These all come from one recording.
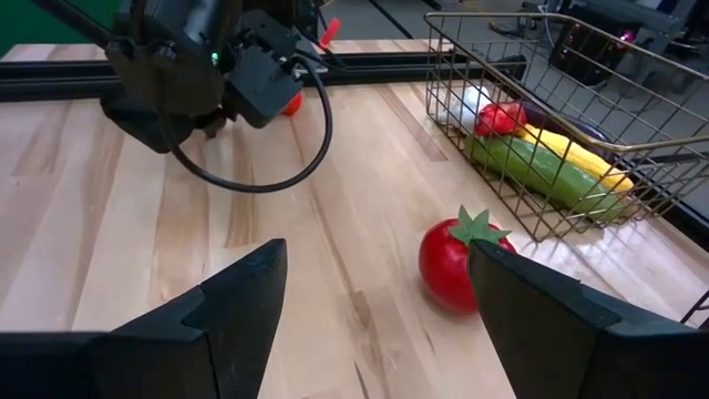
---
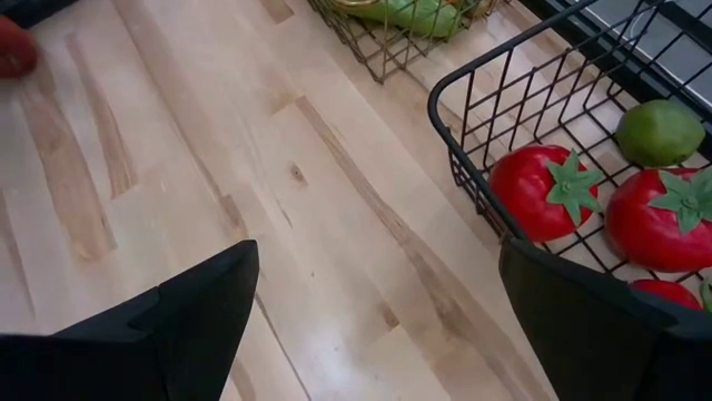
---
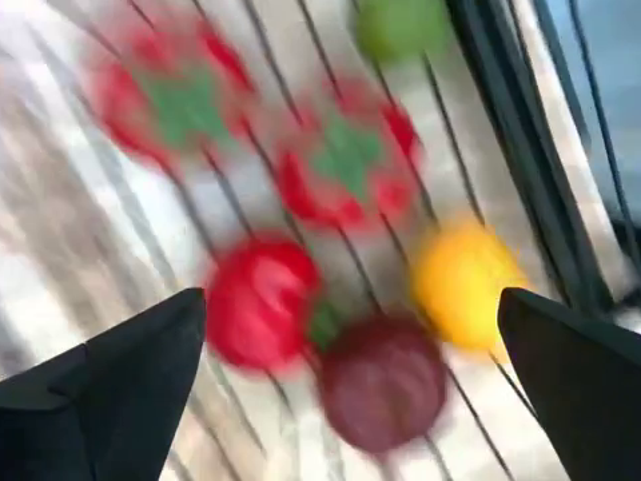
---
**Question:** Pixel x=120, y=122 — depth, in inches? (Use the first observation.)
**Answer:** 11.4 inches.

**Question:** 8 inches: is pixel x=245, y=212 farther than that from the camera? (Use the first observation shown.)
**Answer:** Yes.

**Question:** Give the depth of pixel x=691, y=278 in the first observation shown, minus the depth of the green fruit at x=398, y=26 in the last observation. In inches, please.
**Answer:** 4.9 inches.

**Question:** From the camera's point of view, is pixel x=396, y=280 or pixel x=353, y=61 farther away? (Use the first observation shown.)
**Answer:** Pixel x=353, y=61.

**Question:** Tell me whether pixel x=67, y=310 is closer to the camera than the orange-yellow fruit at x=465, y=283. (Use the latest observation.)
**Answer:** No.

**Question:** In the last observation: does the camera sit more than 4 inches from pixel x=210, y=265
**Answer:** Yes.

